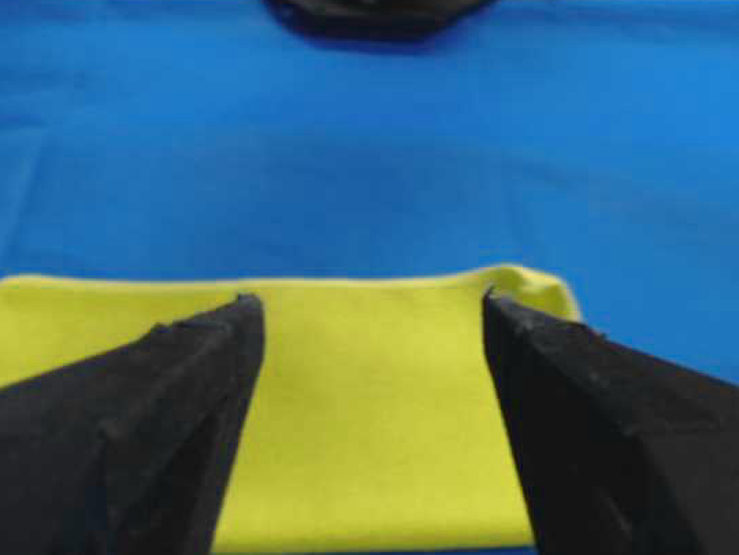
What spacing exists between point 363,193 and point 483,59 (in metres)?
0.172

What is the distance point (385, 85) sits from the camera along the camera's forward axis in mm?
589

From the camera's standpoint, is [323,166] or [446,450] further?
[323,166]

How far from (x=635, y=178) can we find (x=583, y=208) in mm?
46

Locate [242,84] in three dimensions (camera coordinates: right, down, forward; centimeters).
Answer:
(-8.5, -13.0, 58.5)

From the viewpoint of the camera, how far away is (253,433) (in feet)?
1.192

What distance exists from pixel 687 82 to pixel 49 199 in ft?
1.395

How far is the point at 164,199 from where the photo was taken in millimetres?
498

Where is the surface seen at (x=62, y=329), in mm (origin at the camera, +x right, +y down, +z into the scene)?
(-150, 25, 421)

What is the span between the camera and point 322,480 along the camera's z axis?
0.347m

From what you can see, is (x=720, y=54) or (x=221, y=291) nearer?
(x=221, y=291)

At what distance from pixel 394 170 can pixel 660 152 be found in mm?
168

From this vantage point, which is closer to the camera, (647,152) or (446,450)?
(446,450)

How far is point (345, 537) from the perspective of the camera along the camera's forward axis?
1.086 ft

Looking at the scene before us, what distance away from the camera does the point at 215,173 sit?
1.695 feet

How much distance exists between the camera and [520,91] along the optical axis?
0.590 m

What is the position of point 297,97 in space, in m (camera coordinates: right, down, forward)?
(-0.048, -0.119, 0.576)

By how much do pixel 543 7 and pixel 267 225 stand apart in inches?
12.36

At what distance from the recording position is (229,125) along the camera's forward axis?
1.811 feet

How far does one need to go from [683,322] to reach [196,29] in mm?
399

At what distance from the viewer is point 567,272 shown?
1.533 feet
